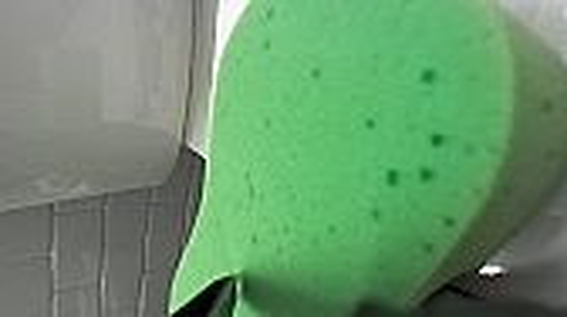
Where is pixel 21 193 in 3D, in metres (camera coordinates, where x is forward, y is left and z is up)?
(0.329, 0.285, -0.037)

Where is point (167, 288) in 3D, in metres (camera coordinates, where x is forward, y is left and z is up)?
(0.683, 0.252, -0.296)

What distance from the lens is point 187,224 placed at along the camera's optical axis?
2.206 ft

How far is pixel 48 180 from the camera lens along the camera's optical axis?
13.19 inches

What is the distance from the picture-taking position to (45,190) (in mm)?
343

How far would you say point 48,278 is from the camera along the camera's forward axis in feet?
1.701

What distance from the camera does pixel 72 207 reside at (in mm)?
508

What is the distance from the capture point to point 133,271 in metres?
0.618

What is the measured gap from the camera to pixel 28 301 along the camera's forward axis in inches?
20.05

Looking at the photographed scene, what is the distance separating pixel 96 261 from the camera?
562 millimetres

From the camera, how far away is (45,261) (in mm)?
507

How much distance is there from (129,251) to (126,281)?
0.072 m

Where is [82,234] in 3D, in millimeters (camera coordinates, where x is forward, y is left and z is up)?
(532, 350, -133)
